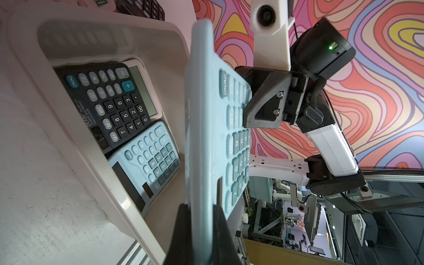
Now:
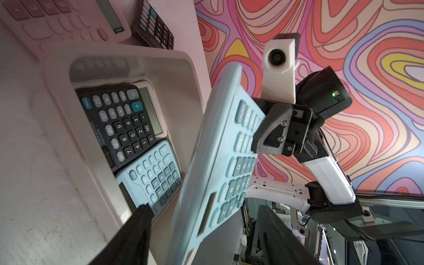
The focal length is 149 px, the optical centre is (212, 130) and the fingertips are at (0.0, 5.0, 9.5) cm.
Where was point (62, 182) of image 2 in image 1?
[56, 163]
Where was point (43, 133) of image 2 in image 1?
[30, 114]
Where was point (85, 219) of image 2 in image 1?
[84, 198]
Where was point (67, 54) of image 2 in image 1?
[35, 18]
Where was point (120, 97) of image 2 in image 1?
[109, 75]
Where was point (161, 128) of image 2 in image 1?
[155, 109]
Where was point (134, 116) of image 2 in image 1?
[125, 96]
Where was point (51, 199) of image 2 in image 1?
[48, 179]
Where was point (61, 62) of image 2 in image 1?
[29, 26]
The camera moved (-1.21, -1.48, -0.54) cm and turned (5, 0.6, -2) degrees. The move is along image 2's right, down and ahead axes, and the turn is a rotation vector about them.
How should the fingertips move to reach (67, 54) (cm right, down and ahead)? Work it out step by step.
In image 1: (35, 18)
Lens distortion: small
Without the rotation = (35, 18) rotated by (-5, -0.6, 2) degrees = (46, 30)
Parallax in y = 30 - 54 = -24 px
Pixels from centre = 30 - 130 = -100 px
Depth = (focal length * move down - pixels from centre * move ahead) / parallax = (149 * (-1.48) - (-100) * (-0.54)) / (-24) = (-220.52 - 54) / (-24) = -274.52 / (-24) = 11.4 cm
Right of the camera: about -11.2 cm
Down from the camera: about -5.5 cm
Offset = (right, down, depth) - fingertips = (-11.2, -5.5, 11.4) - (0.0, 5.0, 9.5) = (-11.2, -10.5, 1.9) cm
Is that point where the fingertips would close? no
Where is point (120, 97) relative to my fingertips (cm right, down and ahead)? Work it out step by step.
In image 1: (109, 75)
Lens distortion: small, but non-square pixels can throw off triangulation
Depth by eye: about 24.6 cm
Right of the camera: about -15.3 cm
Down from the camera: about -5.2 cm
Offset = (right, down, depth) - fingertips = (-15.3, -5.2, 24.6) - (0.0, 5.0, 9.5) = (-15.3, -10.2, 15.1) cm
Is that point where the fingertips would close? no
